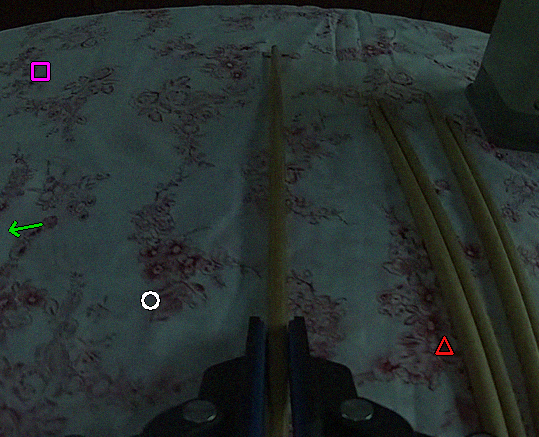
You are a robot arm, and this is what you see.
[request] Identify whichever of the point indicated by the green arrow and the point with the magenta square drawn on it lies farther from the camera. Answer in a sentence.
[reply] In terms of distance to the camera, between the point indicated by the green arrow and the point with the magenta square drawn on it the larger belongs to the point with the magenta square drawn on it.
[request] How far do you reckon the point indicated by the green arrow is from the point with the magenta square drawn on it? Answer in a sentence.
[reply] The actual distance between the point indicated by the green arrow and the point with the magenta square drawn on it is close to 13.4 centimeters.
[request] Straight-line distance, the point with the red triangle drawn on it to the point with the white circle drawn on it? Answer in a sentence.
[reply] Between the point with the red triangle drawn on it and the point with the white circle drawn on it, the distance is 10.0 centimeters.
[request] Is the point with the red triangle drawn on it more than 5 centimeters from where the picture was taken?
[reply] yes
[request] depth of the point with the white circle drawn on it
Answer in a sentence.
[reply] The point with the white circle drawn on it is at a depth of 13.3 centimeters.
